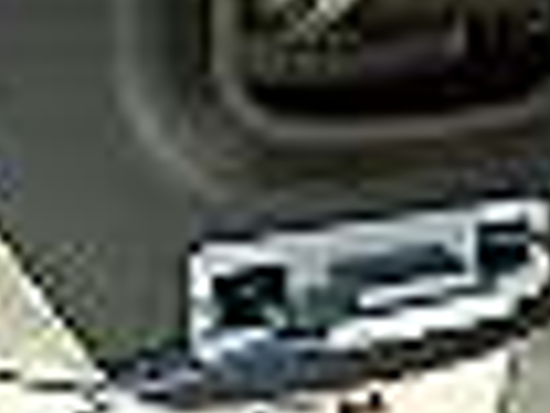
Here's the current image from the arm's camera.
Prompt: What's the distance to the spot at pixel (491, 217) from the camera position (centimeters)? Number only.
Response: 52.4

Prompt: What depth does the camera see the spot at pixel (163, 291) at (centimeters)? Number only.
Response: 42.6

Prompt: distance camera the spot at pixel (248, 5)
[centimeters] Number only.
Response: 38.7

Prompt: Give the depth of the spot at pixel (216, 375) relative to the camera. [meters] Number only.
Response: 0.444

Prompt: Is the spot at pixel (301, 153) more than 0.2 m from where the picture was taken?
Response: yes

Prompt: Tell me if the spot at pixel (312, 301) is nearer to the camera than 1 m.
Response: yes

